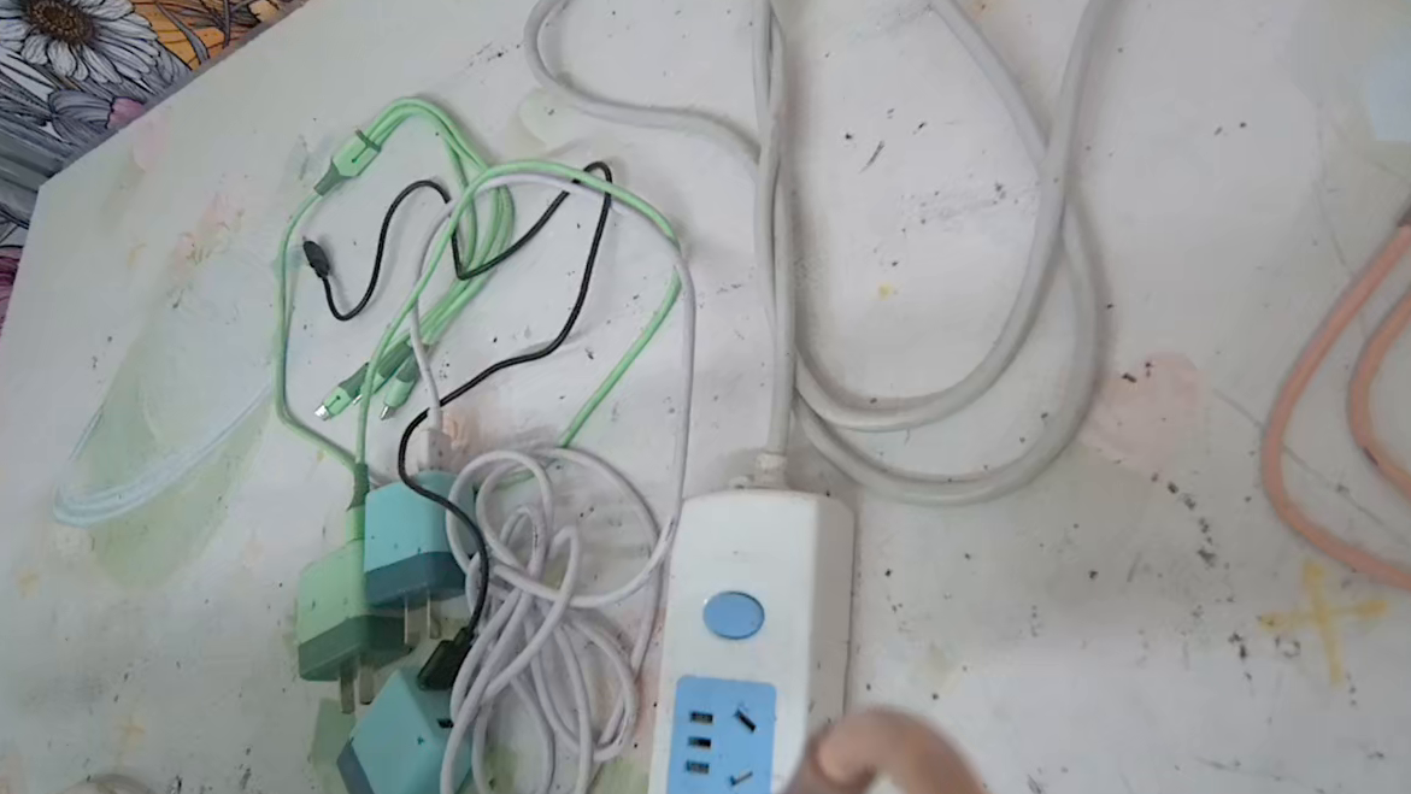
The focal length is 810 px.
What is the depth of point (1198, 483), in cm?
21.4
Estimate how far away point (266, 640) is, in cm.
39.0
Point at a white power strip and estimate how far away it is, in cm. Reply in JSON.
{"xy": [760, 565], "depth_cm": 23.7}
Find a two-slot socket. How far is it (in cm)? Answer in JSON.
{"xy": [721, 736], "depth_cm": 23.1}
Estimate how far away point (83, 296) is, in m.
0.599
